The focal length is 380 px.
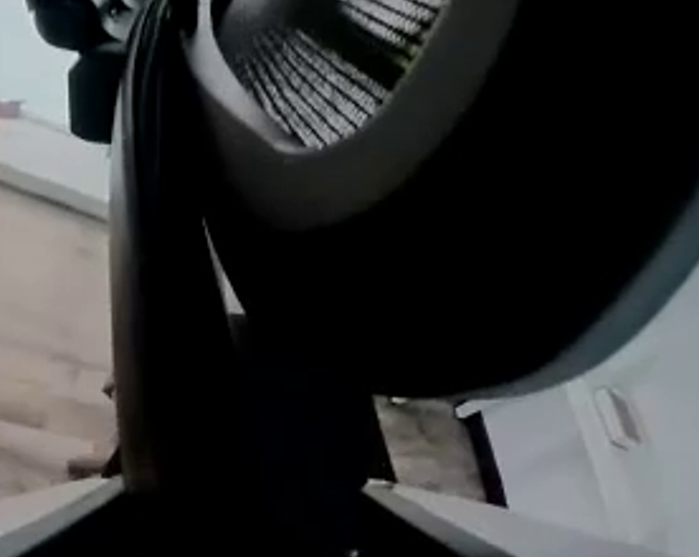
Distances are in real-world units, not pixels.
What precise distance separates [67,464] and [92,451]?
0.074m

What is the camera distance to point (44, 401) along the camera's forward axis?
73.8cm

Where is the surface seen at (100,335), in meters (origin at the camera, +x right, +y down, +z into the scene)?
(-0.726, 0.174, 0.959)

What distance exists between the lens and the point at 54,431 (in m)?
0.717

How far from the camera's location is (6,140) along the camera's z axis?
98.6 cm

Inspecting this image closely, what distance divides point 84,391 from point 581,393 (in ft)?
4.603

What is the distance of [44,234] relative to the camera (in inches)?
39.44

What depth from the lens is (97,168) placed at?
1.210 metres

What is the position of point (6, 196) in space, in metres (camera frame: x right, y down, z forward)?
(-1.165, -0.301, 0.964)

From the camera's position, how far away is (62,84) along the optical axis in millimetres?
1094

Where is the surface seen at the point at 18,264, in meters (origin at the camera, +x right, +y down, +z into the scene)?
(-0.992, -0.046, 0.881)

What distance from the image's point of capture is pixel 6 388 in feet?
2.232

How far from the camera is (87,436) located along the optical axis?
0.770 m

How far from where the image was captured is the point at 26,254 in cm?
91.6
